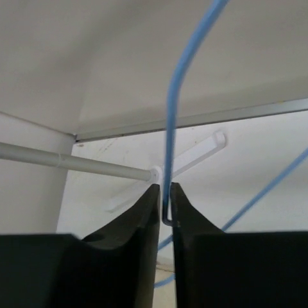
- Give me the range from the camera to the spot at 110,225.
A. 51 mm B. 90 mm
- B.
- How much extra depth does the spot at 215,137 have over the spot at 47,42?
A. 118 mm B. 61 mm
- A.
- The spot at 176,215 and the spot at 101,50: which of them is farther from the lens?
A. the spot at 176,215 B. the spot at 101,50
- B.
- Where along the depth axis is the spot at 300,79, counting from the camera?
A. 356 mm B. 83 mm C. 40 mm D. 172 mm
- A.
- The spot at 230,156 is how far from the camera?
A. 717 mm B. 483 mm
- B.
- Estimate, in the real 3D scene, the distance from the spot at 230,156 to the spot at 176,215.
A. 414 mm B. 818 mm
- A.
